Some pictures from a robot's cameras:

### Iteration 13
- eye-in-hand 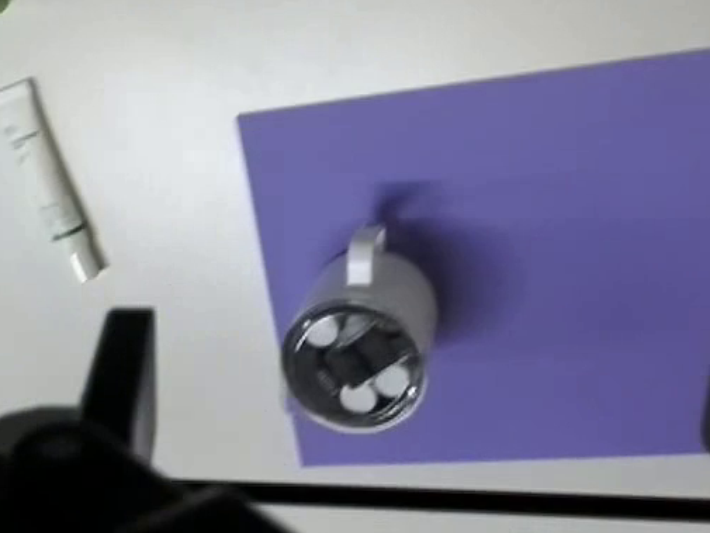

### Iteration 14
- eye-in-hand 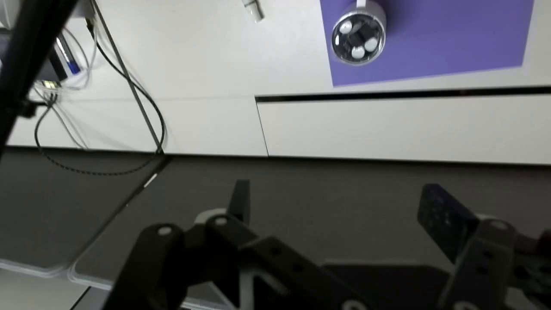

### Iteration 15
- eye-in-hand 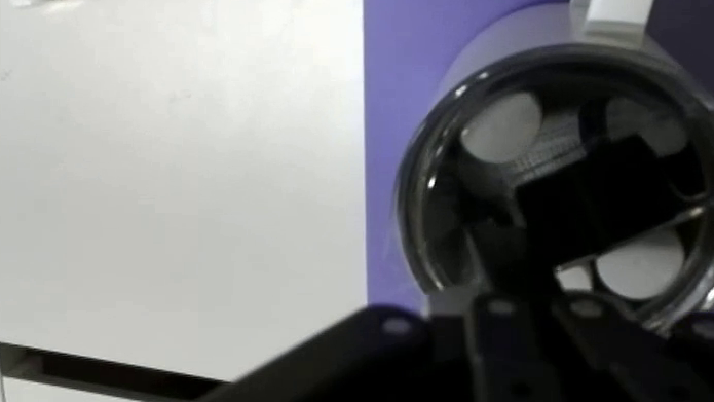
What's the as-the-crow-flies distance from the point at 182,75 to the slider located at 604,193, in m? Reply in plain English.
The 3D distance between the point at 182,75 and the slider located at 604,193 comes to 0.180 m.
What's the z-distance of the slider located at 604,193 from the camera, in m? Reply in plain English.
Along the camera's viewing axis, the slider located at 604,193 is 0.181 m out.
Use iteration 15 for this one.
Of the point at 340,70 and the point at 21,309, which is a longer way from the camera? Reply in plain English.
Between the point at 340,70 and the point at 21,309, the more distant from the lens is the point at 21,309.
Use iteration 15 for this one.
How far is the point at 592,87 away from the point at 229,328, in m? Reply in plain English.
distance from the point at 592,87 to the point at 229,328 is roughly 0.214 m
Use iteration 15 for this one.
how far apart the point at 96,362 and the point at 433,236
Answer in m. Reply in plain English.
Straight-line distance, the point at 96,362 to the point at 433,236: 0.239 m.
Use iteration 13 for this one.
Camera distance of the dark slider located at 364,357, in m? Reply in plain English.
The dark slider located at 364,357 lies at roughly 0.602 m from the camera.
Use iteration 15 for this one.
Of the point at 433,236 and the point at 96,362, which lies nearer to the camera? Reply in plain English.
Of the point at 433,236 and the point at 96,362, the camera is closer to the point at 433,236.
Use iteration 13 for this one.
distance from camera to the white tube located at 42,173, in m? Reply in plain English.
The camera sees the white tube located at 42,173 at a depth of 0.684 m.
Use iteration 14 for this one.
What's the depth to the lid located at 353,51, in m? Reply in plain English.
From where the picture was taken, the lid located at 353,51 is about 0.523 m away.
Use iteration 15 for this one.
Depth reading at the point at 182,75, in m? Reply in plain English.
From the lens, the point at 182,75 is about 0.298 m away.
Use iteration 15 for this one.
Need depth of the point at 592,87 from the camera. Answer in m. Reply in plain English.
From the lens, the point at 592,87 is about 0.174 m away.
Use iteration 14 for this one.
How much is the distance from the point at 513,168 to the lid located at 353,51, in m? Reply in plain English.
The distance of the point at 513,168 from the lid located at 353,51 is about 0.455 m.
